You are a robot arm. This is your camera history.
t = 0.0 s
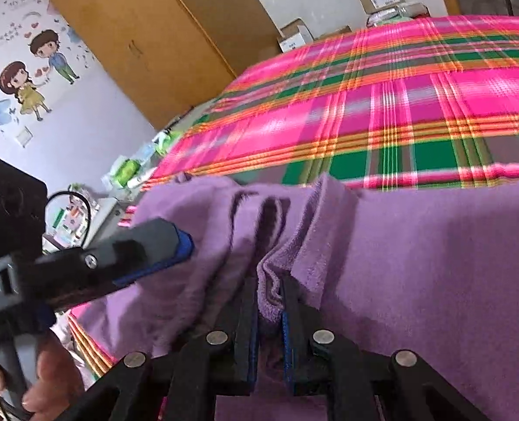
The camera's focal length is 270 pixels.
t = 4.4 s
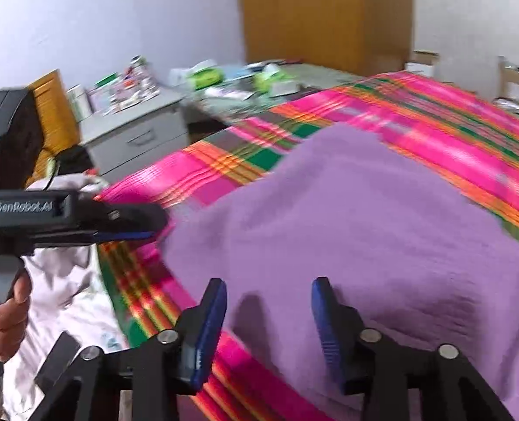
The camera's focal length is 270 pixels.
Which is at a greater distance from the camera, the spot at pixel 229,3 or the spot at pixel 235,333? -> spot at pixel 229,3
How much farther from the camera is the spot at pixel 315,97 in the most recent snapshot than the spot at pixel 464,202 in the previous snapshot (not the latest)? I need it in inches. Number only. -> 11.6
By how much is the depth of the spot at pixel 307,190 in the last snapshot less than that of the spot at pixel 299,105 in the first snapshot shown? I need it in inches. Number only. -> 5.6
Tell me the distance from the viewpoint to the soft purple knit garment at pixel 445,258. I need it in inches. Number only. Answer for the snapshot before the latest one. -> 4.1
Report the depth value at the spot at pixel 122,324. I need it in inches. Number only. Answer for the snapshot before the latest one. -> 8.1
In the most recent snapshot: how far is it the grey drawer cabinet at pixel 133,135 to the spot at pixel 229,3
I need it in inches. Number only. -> 40.8
